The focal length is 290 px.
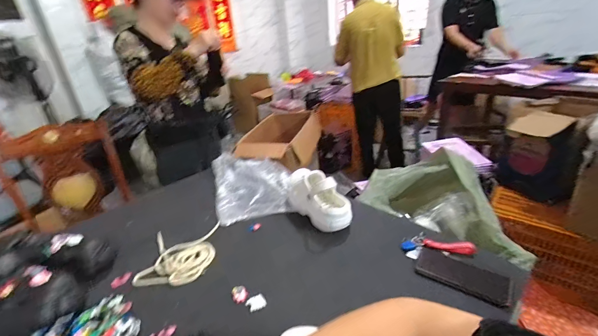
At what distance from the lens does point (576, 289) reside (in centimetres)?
123.3

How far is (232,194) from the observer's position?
3.029 ft

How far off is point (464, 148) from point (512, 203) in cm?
36.1

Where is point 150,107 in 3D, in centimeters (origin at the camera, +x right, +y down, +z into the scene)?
(-62.4, -25.4, 121.0)

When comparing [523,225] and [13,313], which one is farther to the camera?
[523,225]

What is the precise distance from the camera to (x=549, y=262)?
1275mm

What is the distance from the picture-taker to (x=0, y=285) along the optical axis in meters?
0.53

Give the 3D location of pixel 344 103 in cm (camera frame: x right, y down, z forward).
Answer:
(37.9, -53.3, 239.6)

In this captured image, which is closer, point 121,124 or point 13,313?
point 13,313

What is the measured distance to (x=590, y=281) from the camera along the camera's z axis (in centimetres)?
120.0

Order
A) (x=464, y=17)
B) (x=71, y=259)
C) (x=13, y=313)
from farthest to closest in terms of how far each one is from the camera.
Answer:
(x=464, y=17) > (x=71, y=259) > (x=13, y=313)

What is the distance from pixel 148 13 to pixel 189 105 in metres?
0.39

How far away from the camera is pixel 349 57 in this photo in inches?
84.28

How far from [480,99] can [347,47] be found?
1.16 meters

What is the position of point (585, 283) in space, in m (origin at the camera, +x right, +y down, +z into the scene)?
(1.205, 0.487, 1.213)

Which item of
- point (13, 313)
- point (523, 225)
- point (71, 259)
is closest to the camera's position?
point (13, 313)

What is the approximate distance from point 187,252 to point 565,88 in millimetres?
2066

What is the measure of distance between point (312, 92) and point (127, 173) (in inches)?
69.55

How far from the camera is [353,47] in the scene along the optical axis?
206.2 cm

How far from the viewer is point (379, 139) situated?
2.46 meters

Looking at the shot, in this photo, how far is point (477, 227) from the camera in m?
0.76

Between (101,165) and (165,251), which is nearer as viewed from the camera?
(165,251)

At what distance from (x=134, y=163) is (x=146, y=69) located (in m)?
1.76
